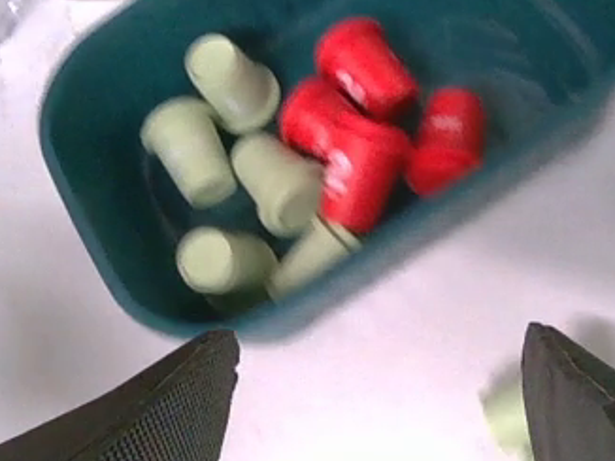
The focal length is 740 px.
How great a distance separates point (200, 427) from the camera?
12.7cm

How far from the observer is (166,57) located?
36.0 cm

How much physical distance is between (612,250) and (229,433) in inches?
7.15

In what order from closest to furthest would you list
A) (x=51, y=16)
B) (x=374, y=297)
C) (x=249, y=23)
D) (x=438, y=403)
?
(x=438, y=403) < (x=374, y=297) < (x=249, y=23) < (x=51, y=16)

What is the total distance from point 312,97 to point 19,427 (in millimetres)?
202

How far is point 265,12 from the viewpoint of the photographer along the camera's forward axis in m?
0.368

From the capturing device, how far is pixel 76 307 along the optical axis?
365mm

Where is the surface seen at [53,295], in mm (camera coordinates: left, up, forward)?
(122, -32, 371)

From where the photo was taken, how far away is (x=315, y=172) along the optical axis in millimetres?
319

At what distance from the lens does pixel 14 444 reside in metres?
0.093

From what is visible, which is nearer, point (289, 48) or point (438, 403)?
point (438, 403)

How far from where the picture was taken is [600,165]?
31.7 centimetres

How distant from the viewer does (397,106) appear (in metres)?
0.334

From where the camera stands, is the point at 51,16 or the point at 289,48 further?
the point at 51,16

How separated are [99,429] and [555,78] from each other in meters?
0.290

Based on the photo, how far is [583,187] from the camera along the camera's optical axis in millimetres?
316

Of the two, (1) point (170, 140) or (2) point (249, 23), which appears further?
(2) point (249, 23)

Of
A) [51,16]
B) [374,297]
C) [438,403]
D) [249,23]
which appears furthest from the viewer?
[51,16]

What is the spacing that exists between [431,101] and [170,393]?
240 millimetres

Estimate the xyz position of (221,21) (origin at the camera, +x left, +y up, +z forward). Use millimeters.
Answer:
(40, 99, 361)

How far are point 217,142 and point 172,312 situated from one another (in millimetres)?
92

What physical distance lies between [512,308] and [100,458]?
24.6 centimetres

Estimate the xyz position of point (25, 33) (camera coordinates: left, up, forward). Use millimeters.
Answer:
(158, 111, 438)
